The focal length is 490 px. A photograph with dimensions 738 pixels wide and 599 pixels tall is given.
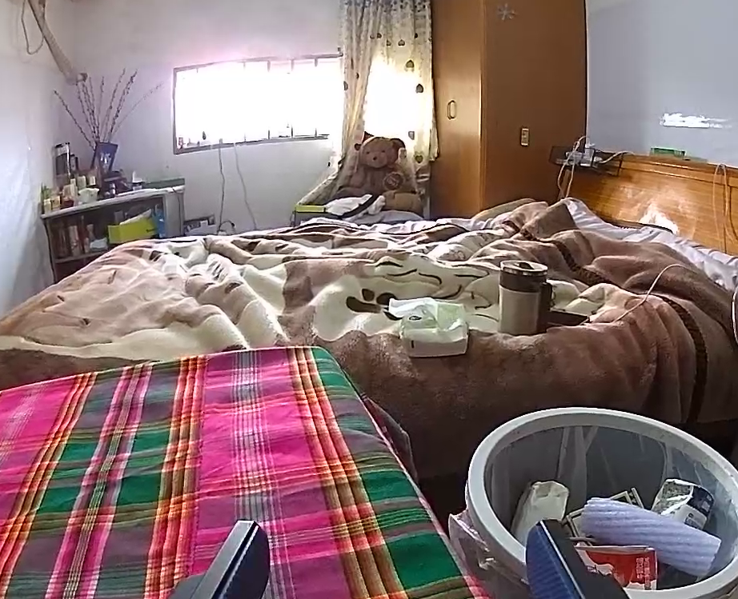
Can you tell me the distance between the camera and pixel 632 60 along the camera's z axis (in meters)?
1.72

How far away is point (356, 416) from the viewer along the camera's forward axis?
0.44 m

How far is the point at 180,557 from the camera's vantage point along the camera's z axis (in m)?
0.26

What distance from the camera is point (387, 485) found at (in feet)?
1.09

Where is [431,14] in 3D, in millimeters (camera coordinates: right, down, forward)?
(323, -1689, 2518)

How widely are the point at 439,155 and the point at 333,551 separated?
102.61 inches

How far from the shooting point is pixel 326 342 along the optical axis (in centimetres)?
77.3

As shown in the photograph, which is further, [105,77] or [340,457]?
[105,77]

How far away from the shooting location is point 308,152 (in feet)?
9.00

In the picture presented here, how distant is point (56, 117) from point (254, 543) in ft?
9.67

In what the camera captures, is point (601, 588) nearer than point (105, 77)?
Yes

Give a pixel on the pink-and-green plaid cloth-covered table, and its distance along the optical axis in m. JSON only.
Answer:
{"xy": [127, 520], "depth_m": 0.297}

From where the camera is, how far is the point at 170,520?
29.8cm

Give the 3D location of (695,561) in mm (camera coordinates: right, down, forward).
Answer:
(228, 171, 250)

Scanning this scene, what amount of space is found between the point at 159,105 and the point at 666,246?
2.59 metres

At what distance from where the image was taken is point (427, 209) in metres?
2.79

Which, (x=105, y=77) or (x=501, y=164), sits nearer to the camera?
(x=501, y=164)

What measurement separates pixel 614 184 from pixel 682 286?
106.2cm
